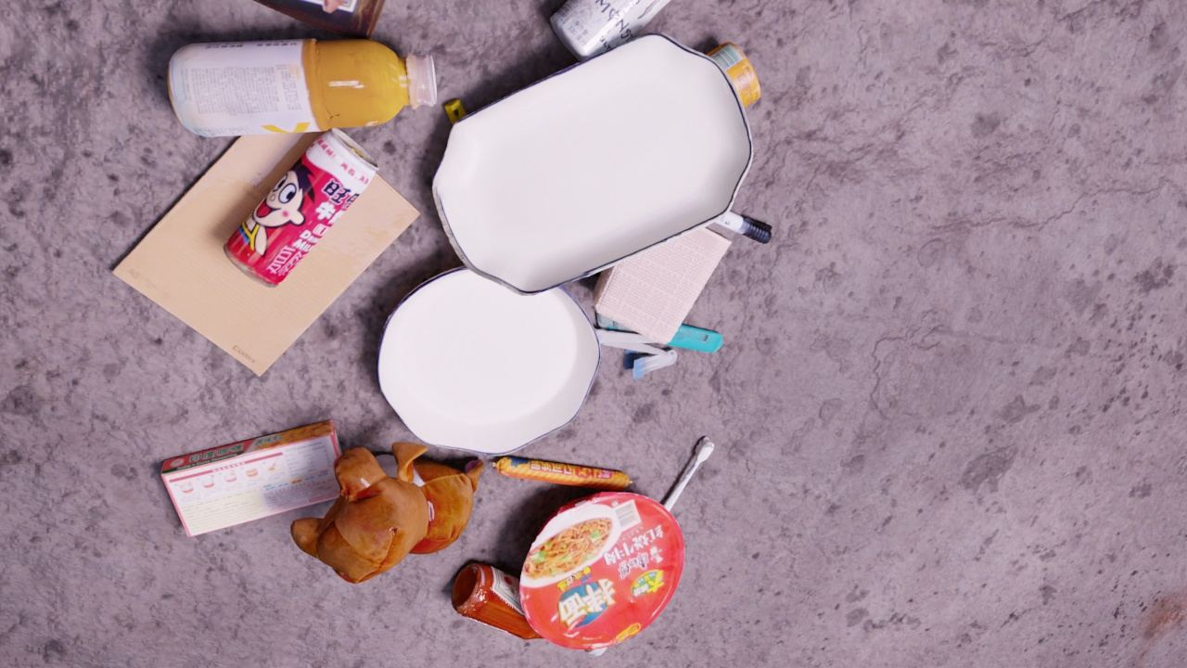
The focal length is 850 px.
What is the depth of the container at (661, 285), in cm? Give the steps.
Opposite edges: (707, 227), (640, 335)
Actual size ≈ 11.6 cm
Size in pixels = √((707 − 640)² + (335 − 227)²) = 127 px
Distance from the camera = focal length × actual size ÷ size in pixels = 850 × 11.6 ÷ 127 = 77.6 cm
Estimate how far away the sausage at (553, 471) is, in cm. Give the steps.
Opposite edges: (493, 464), (631, 483)
Actual size ≈ 15.1 cm
Size in pixels = √((631 − 493)² + (483 − 464)²) = 139 px
Distance from the camera = focal length × actual size ÷ size in pixels = 850 × 15.1 ÷ 139 = 92.3 cm
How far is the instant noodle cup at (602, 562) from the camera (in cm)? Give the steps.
Opposite edges: (521, 570), (683, 570)
Actual size ≈ 18.0 cm
Size in pixels = 683 − 521 = 162 px
Distance from the camera = focal length × actual size ÷ size in pixels = 850 × 18.0 ÷ 162 = 94.4 cm
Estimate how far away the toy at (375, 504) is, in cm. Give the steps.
Opposite edges: (291, 524), (468, 524)
Actual size ≈ 16.9 cm
Size in pixels = 468 − 291 = 177 px
Distance from the camera = focal length × actual size ÷ size in pixels = 850 × 16.9 ÷ 177 = 81.2 cm
